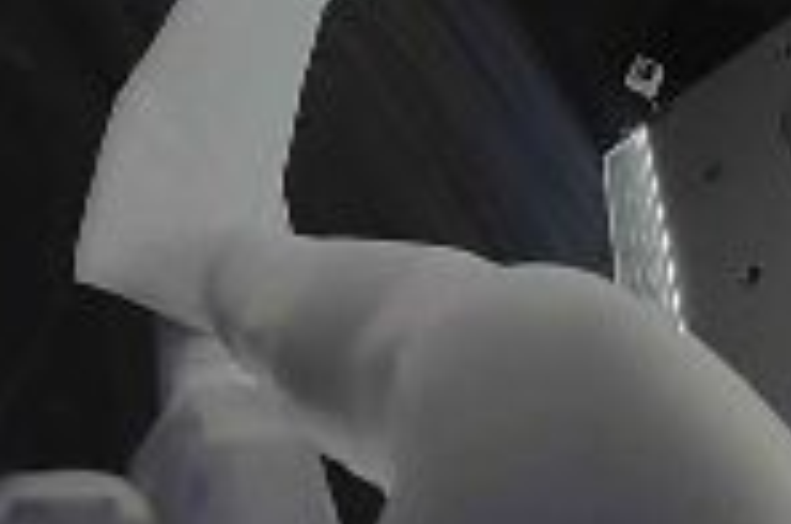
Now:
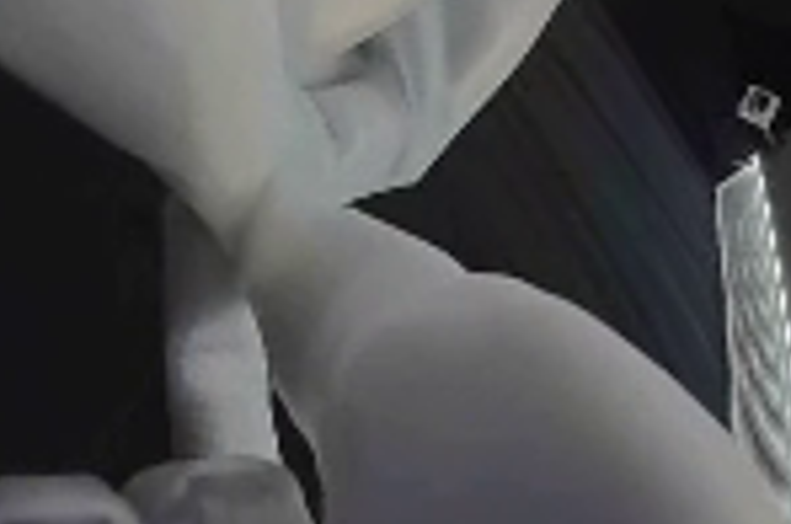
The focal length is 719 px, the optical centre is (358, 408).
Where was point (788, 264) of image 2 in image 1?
[673, 228]
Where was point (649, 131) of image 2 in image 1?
[538, 97]
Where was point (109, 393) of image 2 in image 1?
[14, 331]
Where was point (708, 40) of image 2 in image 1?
[595, 11]
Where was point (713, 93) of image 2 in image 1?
[599, 62]
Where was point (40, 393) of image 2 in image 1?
out of view
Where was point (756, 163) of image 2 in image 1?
[643, 132]
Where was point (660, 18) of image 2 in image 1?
out of view
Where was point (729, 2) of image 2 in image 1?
out of view
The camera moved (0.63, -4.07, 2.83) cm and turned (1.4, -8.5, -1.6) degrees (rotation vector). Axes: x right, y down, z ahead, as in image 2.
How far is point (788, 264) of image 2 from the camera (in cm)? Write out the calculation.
Match in image 1: (673, 228)
Lens distortion: too large to triangulate
Estimated depth ≈ 239.4 cm
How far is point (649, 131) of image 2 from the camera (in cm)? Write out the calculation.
Match in image 1: (538, 97)
Lens distortion: too large to triangulate
Estimated depth ≈ 238.7 cm
